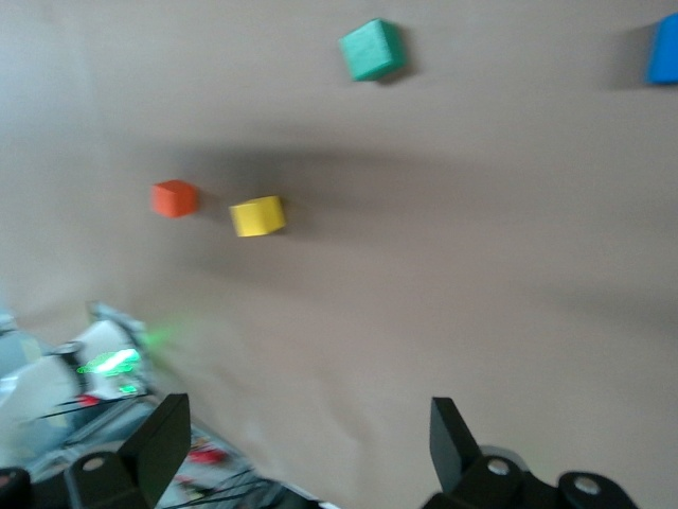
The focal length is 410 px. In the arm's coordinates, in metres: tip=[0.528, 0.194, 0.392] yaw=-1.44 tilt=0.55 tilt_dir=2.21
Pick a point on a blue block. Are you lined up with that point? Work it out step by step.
Blue block: pixel (662, 71)
Spot straight below the gripper: (484, 198)
Offset right in the picture: about 0.137 m
Offset up in the picture: about 0.133 m
Picture right, in the arm's axes = (cos(yaw), sin(yaw)) = (cos(-1.44), sin(-1.44)) = (0.130, -0.991)
Picture up, in the arm's axes = (-sin(yaw), cos(yaw)) = (0.991, 0.130)
Move = offset right * picture right + offset up * picture up = 0.137 * (0.130, -0.991) + 0.133 * (0.991, 0.130) = (0.150, -0.118) m
Goal = tip + move = (0.528, 0.194) + (0.150, -0.118) = (0.678, 0.076) m
Distance to move = sqrt(0.150^2 + (-0.118)^2) = 0.191 m
Lined up (within 0.02 m)? 0.191 >= 0.02, so no
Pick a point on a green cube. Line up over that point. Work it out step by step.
Green cube: pixel (373, 50)
Spot straight below the gripper: (484, 198)
Offset right in the picture: about -0.124 m
Offset up in the picture: about 0.161 m
Picture right, in the arm's axes = (cos(yaw), sin(yaw)) = (cos(-1.44), sin(-1.44)) = (0.130, -0.991)
Picture up, in the arm's axes = (-sin(yaw), cos(yaw)) = (0.991, 0.130)
Move = offset right * picture right + offset up * picture up = -0.124 * (0.130, -0.991) + 0.161 * (0.991, 0.130) = (0.143, 0.144) m
Goal = tip + move = (0.528, 0.194) + (0.143, 0.144) = (0.671, 0.338) m
Distance to move = sqrt(0.143^2 + 0.144^2) = 0.203 m
Already lined up (within 0.02 m)? 0.203 >= 0.02, so no
